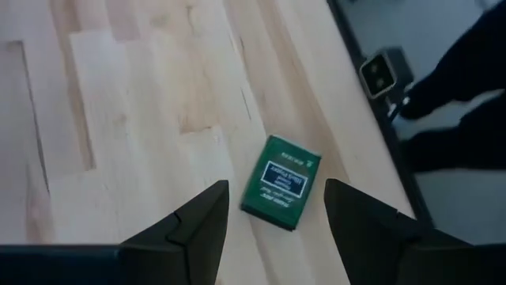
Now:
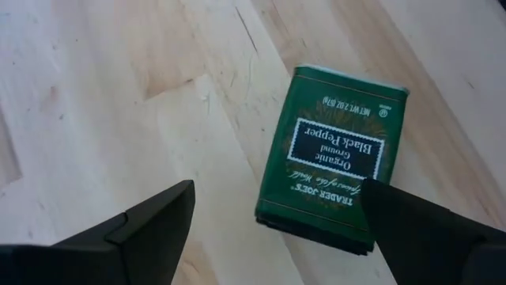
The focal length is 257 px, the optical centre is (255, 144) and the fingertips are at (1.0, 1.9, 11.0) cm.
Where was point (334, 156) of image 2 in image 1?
[283, 182]
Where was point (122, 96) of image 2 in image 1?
[166, 130]
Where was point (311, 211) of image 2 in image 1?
[268, 207]
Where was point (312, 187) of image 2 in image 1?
[271, 196]
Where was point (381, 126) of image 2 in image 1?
[307, 171]
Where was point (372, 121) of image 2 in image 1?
[303, 168]
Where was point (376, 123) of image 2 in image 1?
[305, 169]
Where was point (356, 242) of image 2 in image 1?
[288, 225]
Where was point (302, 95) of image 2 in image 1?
[272, 149]
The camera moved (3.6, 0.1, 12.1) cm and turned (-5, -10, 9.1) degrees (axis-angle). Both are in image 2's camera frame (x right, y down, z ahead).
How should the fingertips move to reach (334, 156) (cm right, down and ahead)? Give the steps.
Match in image 1: (283, 182)
Lens distortion: small
Without the rotation = (283, 182) rotated by (5, 10, -9.1) degrees = (333, 152)
Disparity in y = 152 - 156 = -4 px, too small to triangulate
Depth: about 12.2 cm
Right of the camera = (x - centre x) * depth / focal length = (334 - 255) * 12.2 / 257 = 3.8 cm
Down from the camera = (y - centre y) * depth / focal length = (156 - 144) * 12.2 / 257 = 0.6 cm
Offset = (right, down, depth) - fingertips = (3.8, 0.6, 12.2) - (1.0, 1.9, 11.0) = (2.8, -1.3, 1.2) cm
Would closing now pinch that exact spot? no
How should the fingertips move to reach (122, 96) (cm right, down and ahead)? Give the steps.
Match in image 1: (166, 130)
Lens distortion: small
Without the rotation = (166, 130) rotated by (5, 10, -9.1) degrees = (211, 119)
Disparity in x = 211 - 122 = 89 px
Pixels from centre = 211 - 255 = -44 px
Depth = (focal length * move right - pixels from centre * move ahead) / disparity = (257 * 3.6 - (-44) * 12.1) / 89 = (925.2 - (-532.4)) / 89 = 1457.6 / 89 = 16.4 cm
Right of the camera = (x - centre x) * depth / focal length = (122 - 255) * 16.4 / 257 = -8.5 cm
Down from the camera = (y - centre y) * depth / focal length = (96 - 144) * 16.4 / 257 = -3.1 cm
Offset = (right, down, depth) - fingertips = (-8.5, -3.1, 16.4) - (1.0, 1.9, 11.0) = (-9.5, -5.0, 5.4) cm
Would closing now pinch that exact spot? no
